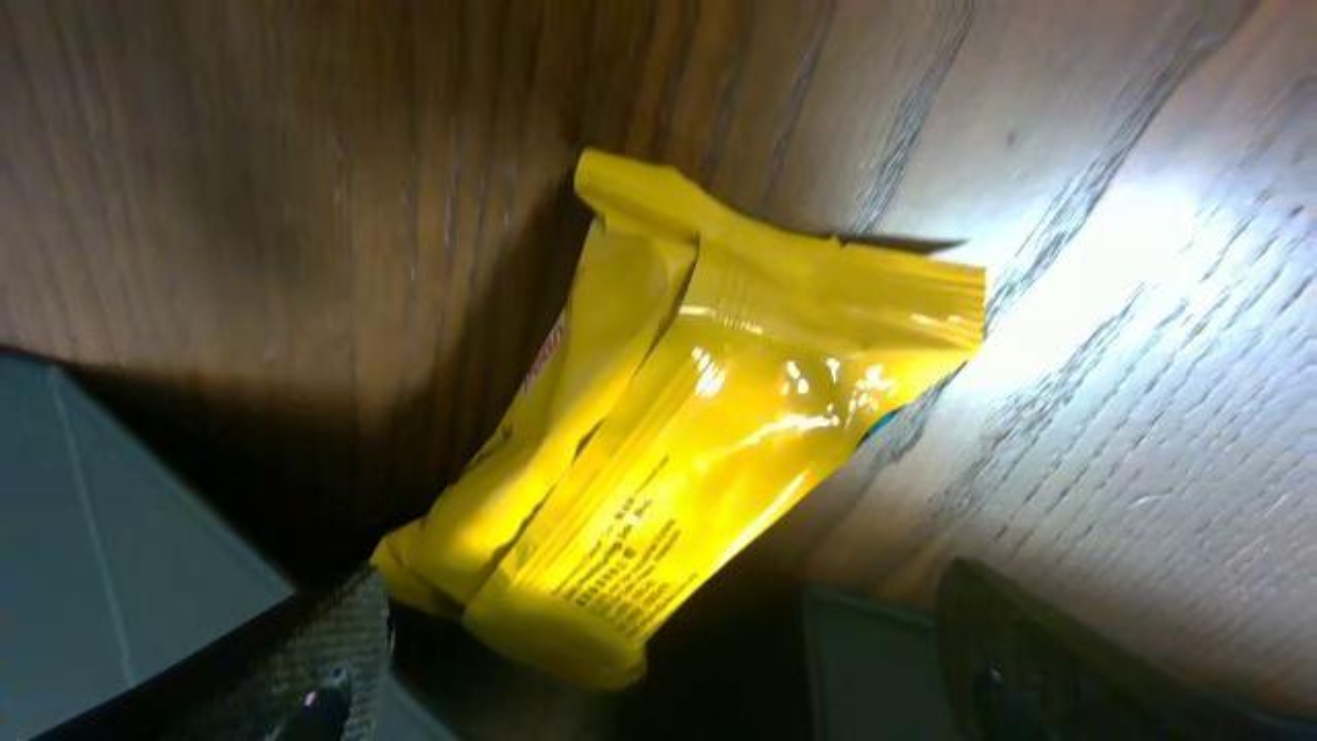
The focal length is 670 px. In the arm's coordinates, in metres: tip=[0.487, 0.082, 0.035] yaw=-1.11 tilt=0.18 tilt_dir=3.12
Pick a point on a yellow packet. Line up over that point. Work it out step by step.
Yellow packet: pixel (820, 328)
Going straight down, the gripper lands at: (661, 516)
Offset right in the image ≈ 0.021 m
Offset up in the image ≈ 0.034 m
Image right, in the arm's axes = (cos(yaw), sin(yaw)) = (cos(-1.11), sin(-1.11)) = (0.445, -0.896)
Image up, in the arm's axes = (-sin(yaw), cos(yaw)) = (0.896, 0.445)
Move = offset right · image right + offset up · image up = 0.021 · (0.445, -0.896) + 0.034 · (0.896, 0.445) = (0.040, -0.004) m
Target = tip + move = (0.487, 0.082) + (0.040, -0.004) = (0.527, 0.078) m
Length of the move = √(0.040² + (-0.004)²) = 0.040 m
Lined up before the move (within 0.02 m)? 0.040 ≥ 0.02, so no
